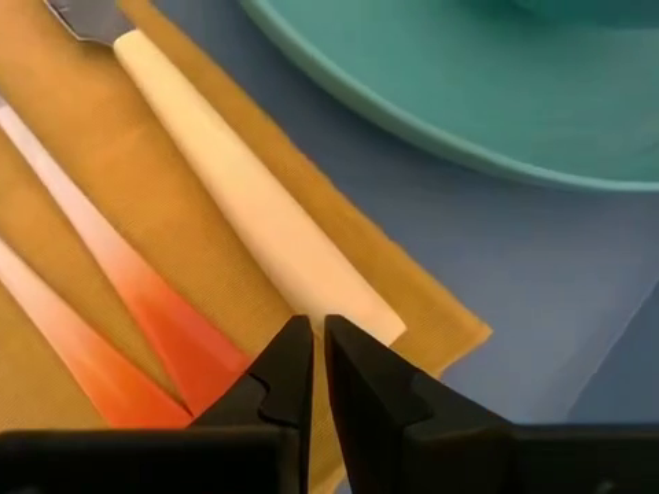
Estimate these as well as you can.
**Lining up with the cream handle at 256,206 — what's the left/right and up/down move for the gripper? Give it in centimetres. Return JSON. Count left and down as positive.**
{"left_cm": 1.4, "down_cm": -2.7}

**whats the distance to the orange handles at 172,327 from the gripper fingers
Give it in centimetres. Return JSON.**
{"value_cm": 3.6}

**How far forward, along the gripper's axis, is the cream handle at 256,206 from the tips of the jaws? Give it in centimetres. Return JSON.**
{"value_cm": 1.8}

